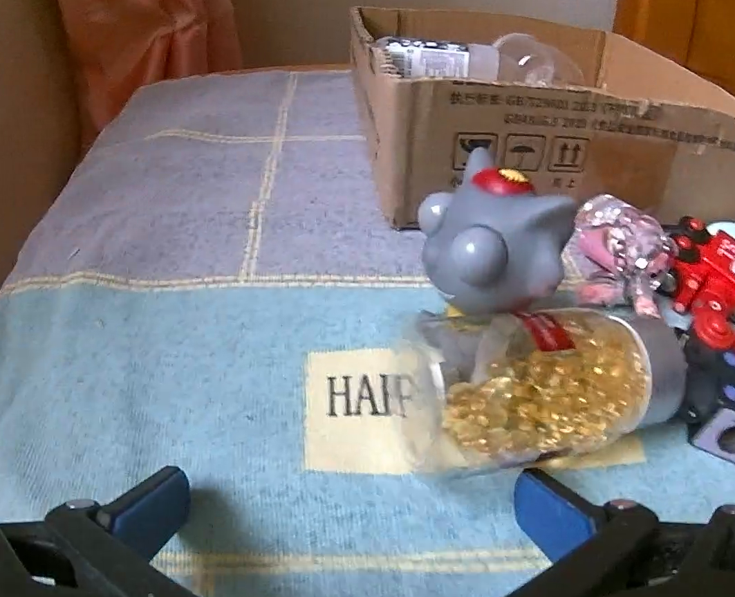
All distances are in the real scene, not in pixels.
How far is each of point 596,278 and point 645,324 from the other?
7.5 centimetres

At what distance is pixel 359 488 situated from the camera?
149mm

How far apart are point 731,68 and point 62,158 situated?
1141 mm

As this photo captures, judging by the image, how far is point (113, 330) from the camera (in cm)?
19.4

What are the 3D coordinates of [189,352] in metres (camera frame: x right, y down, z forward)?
(-0.068, 0.020, 0.189)

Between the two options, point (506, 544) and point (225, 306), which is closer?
point (506, 544)

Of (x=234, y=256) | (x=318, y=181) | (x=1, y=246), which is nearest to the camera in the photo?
(x=234, y=256)

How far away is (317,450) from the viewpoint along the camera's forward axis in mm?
159

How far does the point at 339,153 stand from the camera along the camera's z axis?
0.313 meters

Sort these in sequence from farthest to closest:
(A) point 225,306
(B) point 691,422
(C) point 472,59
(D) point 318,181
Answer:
(C) point 472,59
(D) point 318,181
(A) point 225,306
(B) point 691,422

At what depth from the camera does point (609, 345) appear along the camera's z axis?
143 millimetres

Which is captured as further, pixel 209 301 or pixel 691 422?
pixel 209 301

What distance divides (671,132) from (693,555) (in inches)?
8.97

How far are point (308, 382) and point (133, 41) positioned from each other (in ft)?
2.001

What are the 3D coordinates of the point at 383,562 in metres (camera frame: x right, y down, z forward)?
(0.005, 0.073, 0.131)

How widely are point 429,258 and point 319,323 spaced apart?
0.207 ft

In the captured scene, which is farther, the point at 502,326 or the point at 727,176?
the point at 727,176

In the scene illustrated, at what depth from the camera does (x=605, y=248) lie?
0.218 m

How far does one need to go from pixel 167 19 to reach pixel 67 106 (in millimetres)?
191

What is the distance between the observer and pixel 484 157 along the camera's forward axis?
0.549ft

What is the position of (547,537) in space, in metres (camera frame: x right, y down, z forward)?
(0.045, 0.057, 0.111)

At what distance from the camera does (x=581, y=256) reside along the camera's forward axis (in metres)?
0.245

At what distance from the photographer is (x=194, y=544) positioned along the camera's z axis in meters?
0.132
